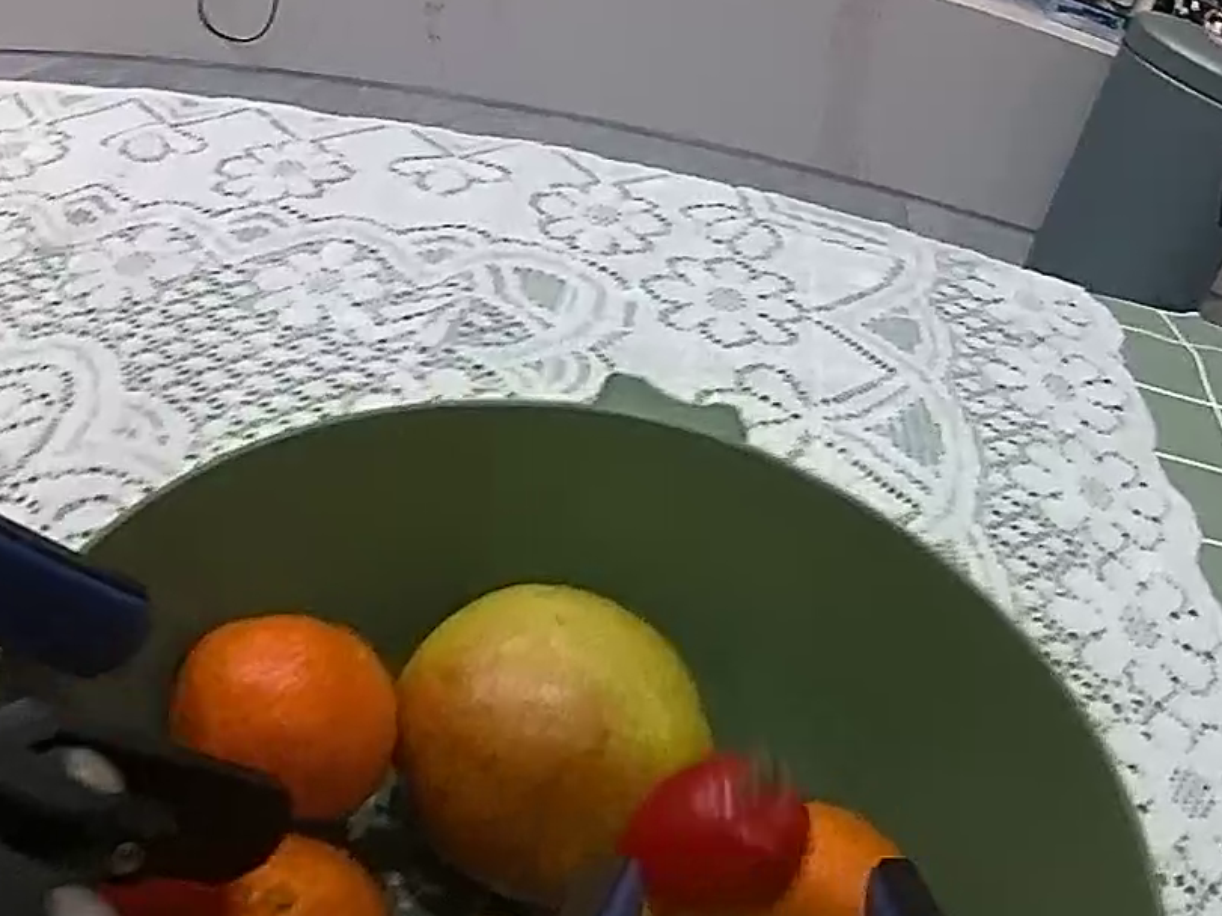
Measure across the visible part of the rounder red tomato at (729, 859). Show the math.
Physical size ≈ 2.3 cm
Opposite edges: (683, 770), (756, 912)
Apparent size = √((756 - 683)² + (912 - 770)²) = 160 px
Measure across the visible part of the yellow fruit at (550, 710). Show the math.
Physical size ≈ 5.9 cm
Opposite edges: (430, 841), (637, 618)
Apparent size = √((637 - 430)² + (841 - 618)²) = 304 px
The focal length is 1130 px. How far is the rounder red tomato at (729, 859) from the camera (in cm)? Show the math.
Depth = focal length × physical size / apparent size = 1130 × 2.3 / 160 = 16.2 cm
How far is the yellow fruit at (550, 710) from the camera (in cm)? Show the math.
Depth = focal length × physical size / apparent size = 1130 × 5.9 / 304 = 21.9 cm
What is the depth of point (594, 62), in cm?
138.8
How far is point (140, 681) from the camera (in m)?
0.184
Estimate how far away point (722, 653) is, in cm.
24.1
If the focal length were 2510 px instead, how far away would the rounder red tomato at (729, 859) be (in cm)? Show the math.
Depth = focal length × physical size / apparent size = 2510 × 2.3 / 160 = 36.1 cm
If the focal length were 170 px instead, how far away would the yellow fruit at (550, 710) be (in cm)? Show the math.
Depth = focal length × physical size / apparent size = 170 × 5.9 / 304 = 3.3 cm
